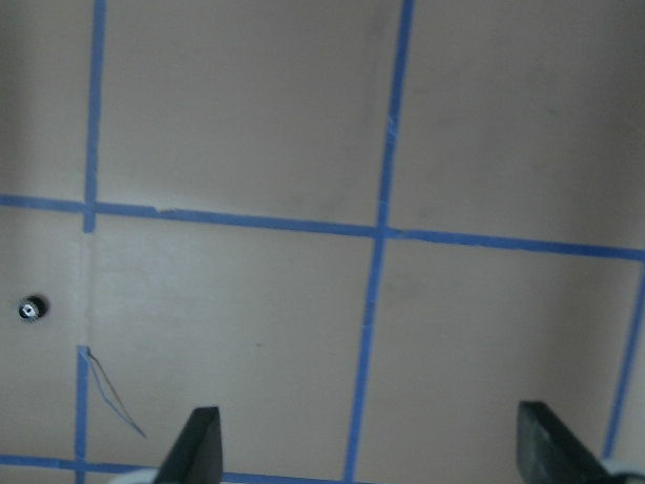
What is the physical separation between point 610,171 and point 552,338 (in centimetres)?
15.4

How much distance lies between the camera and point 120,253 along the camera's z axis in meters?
0.420

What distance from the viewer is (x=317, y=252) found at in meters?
0.420

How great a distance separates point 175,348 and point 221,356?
0.040m

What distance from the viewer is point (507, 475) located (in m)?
0.453

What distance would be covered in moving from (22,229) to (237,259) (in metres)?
0.183

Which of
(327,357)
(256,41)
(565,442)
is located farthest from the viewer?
(327,357)

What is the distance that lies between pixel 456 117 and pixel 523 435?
31.1cm

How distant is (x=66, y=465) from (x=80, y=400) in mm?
66

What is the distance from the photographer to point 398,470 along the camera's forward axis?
0.452m

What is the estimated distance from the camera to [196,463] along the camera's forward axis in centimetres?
12.1

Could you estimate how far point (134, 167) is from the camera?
0.409 m

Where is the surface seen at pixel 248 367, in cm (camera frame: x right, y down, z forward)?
(-6.6, 11.3, 43.6)

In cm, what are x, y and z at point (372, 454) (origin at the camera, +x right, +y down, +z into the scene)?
(4.6, 19.6, 44.9)

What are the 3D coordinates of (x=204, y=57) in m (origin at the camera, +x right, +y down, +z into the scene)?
(-0.096, -0.150, 0.394)

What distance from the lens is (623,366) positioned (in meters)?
0.435

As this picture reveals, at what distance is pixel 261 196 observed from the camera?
41.2 centimetres

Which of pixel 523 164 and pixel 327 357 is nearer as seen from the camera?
pixel 523 164

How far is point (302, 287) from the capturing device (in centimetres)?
42.5

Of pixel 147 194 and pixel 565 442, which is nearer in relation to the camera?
pixel 565 442

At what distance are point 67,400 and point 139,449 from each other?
0.256 ft

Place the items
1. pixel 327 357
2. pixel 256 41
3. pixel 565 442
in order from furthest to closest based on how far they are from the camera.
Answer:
pixel 327 357 → pixel 256 41 → pixel 565 442

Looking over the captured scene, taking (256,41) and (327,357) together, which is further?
(327,357)
